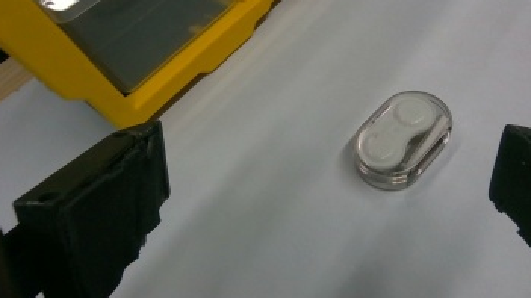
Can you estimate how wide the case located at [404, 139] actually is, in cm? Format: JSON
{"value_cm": 4.1}
